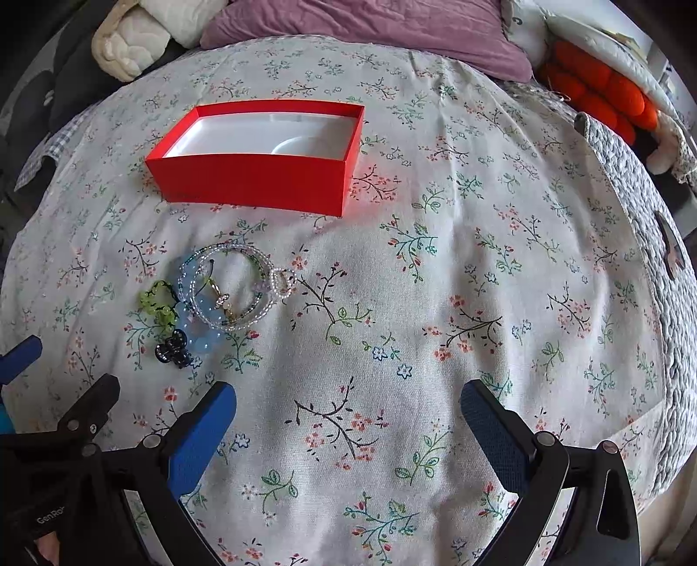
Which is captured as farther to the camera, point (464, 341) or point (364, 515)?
point (464, 341)

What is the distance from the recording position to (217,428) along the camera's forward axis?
85 millimetres

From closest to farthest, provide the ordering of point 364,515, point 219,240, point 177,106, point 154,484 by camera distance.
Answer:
point 154,484 < point 364,515 < point 219,240 < point 177,106

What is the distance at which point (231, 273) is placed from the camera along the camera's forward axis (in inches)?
7.04

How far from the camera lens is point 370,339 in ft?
0.536

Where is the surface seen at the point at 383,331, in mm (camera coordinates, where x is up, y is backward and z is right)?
(-15, -169, 22)

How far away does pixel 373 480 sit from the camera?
0.440 feet

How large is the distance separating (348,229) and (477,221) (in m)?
0.118

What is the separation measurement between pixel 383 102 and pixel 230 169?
230mm

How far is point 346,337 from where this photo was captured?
0.531ft

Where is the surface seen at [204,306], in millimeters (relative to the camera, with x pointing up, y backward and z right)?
(0, -170, -102)

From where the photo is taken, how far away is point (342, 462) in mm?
137

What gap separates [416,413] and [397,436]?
0.018m

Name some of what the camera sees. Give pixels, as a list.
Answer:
- green bead bracelet (157,304)
- purple pillow (370,31)
- pale blue bead bracelet (204,340)
- clear beaded bracelet (235,283)

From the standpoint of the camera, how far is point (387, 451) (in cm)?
14.0

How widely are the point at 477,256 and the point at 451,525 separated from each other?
198 mm

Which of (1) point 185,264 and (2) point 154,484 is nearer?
(2) point 154,484

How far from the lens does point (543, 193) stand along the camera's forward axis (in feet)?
0.771
